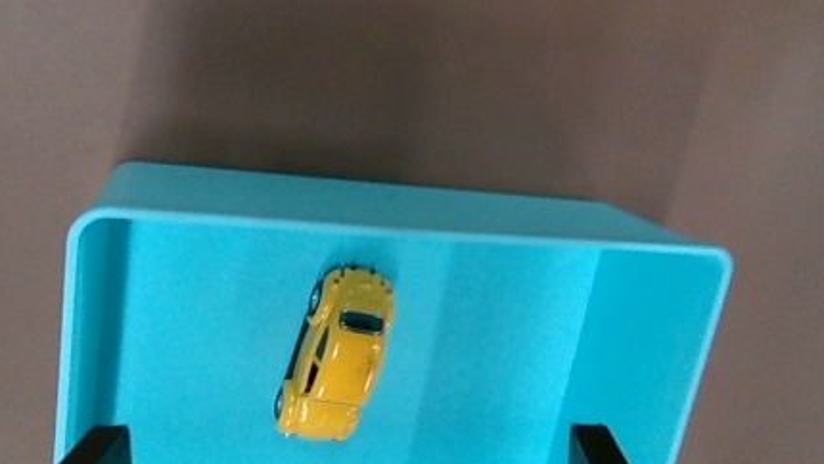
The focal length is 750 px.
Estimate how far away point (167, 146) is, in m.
0.383
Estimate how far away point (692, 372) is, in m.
0.405
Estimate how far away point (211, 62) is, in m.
0.379
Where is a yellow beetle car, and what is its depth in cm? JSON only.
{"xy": [340, 349], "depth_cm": 40.2}
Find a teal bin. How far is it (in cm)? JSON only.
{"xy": [552, 313], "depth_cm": 48.5}
